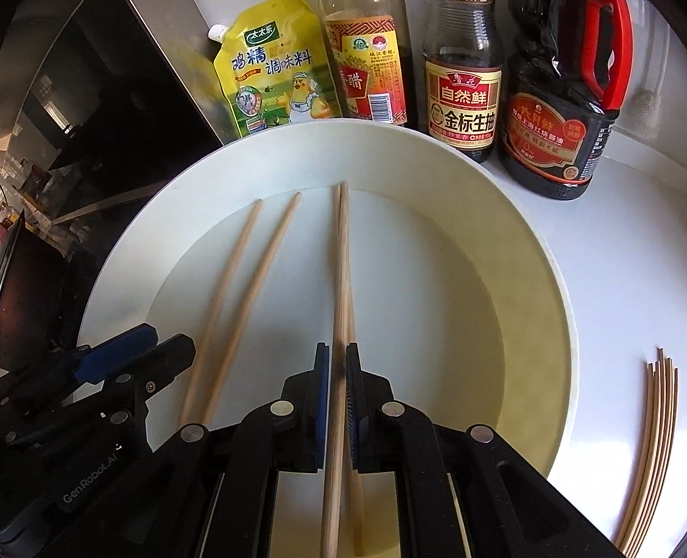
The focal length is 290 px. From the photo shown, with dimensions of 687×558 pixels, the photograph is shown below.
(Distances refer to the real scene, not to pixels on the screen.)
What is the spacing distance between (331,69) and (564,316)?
0.269 meters

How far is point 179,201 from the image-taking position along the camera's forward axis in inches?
7.52

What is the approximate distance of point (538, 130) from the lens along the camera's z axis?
0.153 m

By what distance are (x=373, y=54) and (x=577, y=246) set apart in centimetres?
21.4

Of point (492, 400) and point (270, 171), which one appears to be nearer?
point (492, 400)

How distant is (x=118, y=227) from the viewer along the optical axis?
332 mm

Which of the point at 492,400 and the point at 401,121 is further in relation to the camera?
the point at 401,121

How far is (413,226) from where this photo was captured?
7.04 inches

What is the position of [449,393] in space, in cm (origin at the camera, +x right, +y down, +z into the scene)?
(5.5, 5.9, 13.2)

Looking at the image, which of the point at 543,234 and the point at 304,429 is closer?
the point at 304,429

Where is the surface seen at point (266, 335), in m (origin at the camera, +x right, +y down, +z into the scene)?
(-0.047, 0.035, 0.168)

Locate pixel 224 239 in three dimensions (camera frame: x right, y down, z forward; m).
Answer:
(-0.096, -0.033, 0.213)

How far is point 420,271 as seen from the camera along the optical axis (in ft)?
0.542

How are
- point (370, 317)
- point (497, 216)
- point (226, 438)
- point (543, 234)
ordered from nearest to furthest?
point (226, 438) → point (497, 216) → point (370, 317) → point (543, 234)

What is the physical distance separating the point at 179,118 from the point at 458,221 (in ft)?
0.926

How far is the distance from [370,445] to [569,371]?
75 mm

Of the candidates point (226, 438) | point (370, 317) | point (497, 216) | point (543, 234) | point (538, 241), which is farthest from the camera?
point (543, 234)

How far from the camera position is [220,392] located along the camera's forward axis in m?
0.156

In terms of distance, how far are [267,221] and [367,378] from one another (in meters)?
0.155

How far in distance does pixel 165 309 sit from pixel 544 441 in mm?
253

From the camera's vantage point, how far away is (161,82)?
7.17 inches

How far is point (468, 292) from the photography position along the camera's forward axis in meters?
0.152

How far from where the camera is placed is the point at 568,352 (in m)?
0.077
